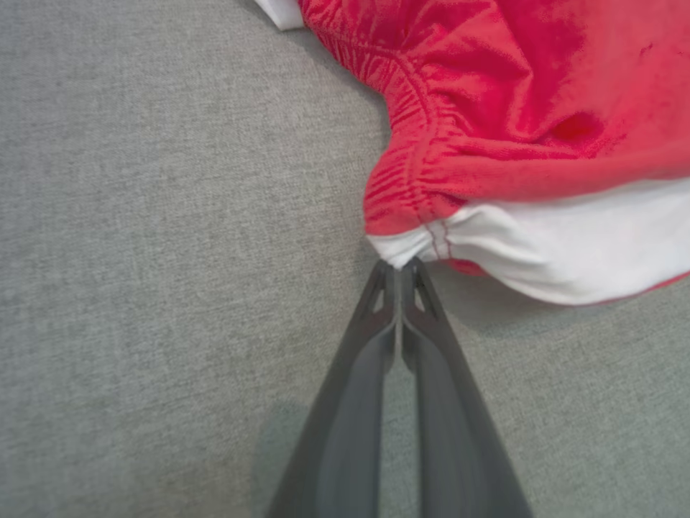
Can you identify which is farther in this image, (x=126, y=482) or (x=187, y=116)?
(x=187, y=116)

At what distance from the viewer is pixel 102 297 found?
0.393 ft

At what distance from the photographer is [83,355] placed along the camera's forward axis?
0.115 metres

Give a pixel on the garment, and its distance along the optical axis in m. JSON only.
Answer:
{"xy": [576, 144], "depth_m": 0.115}

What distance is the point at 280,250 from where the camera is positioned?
0.128 metres

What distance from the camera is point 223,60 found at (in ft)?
0.499

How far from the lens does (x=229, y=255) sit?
0.126m

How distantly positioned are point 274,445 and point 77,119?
13.7 centimetres

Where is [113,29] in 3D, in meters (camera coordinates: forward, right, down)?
(0.154, -0.099, -0.098)

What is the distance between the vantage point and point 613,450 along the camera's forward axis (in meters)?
0.123

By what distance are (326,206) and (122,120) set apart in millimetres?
84

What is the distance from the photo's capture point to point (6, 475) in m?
0.105

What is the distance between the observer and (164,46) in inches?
6.00

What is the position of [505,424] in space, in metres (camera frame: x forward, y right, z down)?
(0.120, 0.057, 0.059)

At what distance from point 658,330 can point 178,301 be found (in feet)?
0.616

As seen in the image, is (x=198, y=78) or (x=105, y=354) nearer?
(x=105, y=354)

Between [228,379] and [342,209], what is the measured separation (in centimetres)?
6.9

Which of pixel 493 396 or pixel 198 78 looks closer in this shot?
pixel 493 396
